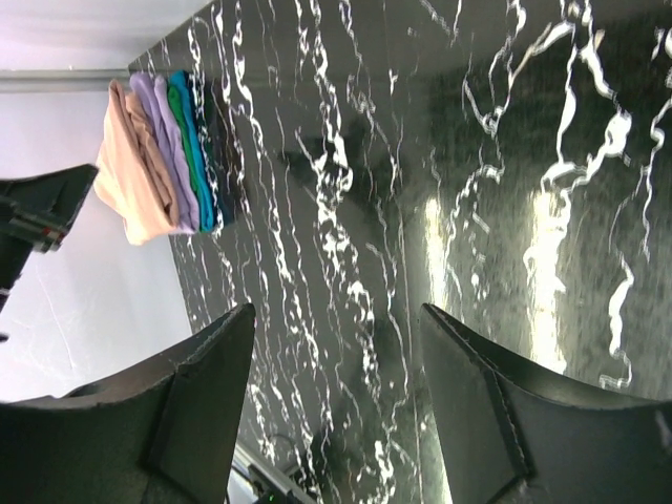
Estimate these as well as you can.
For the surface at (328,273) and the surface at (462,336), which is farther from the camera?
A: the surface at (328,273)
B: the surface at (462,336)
A
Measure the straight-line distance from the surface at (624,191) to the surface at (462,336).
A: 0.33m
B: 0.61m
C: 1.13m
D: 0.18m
D
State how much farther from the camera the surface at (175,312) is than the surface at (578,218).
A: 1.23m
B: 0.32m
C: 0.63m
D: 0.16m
C
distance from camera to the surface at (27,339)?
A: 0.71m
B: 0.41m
A
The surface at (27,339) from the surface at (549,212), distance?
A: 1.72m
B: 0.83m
B
